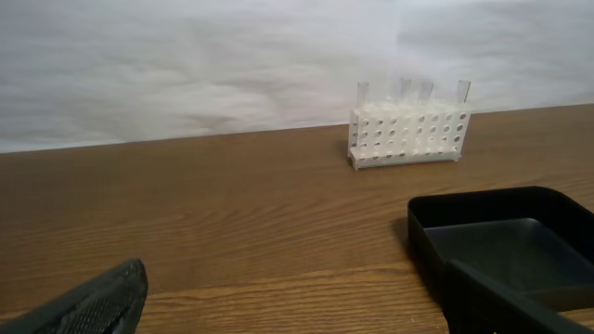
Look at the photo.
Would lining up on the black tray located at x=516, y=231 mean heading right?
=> yes
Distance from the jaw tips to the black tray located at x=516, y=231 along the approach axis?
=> 22.3 centimetres
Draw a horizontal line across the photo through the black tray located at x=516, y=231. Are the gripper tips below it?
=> yes
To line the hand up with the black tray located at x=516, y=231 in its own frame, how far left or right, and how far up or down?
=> 25.0 centimetres right, 14.7 centimetres down
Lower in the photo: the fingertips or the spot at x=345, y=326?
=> the spot at x=345, y=326
